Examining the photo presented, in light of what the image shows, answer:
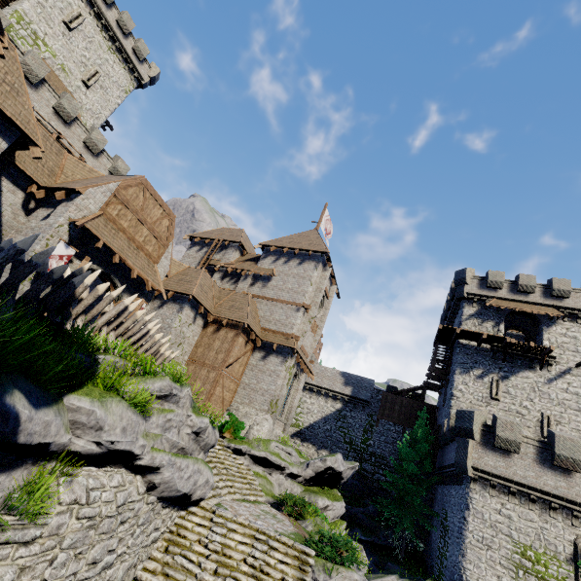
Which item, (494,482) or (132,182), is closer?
(132,182)

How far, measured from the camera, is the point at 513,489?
18779 millimetres

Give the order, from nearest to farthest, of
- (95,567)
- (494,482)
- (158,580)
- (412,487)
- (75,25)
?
(95,567) → (158,580) → (494,482) → (412,487) → (75,25)

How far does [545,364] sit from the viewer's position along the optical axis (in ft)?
87.9

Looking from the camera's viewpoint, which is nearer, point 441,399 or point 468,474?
point 468,474

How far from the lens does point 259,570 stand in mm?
10180

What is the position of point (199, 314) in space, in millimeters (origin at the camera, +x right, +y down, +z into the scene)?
(-6702, 1802, 22458)

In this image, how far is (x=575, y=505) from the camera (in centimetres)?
1780

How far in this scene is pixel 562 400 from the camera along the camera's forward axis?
25189 mm

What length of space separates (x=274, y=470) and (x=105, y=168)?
98.2ft

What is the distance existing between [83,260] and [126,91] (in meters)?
32.4

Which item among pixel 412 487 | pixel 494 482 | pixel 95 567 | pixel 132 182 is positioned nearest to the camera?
pixel 95 567

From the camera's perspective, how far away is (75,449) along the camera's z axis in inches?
248

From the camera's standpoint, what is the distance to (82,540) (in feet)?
20.8

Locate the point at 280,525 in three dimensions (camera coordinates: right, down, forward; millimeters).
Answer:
(-452, 10267, 13382)

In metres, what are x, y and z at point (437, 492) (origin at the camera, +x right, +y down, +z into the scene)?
(13.62, 18.89, 28.95)

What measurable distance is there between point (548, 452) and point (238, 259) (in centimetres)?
2721

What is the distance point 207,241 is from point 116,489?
26846 mm

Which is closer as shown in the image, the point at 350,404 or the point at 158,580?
the point at 158,580

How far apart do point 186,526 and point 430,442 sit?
24.1m

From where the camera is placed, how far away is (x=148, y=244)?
17.5 meters

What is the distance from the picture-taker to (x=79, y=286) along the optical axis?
846 centimetres

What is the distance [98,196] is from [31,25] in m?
26.1
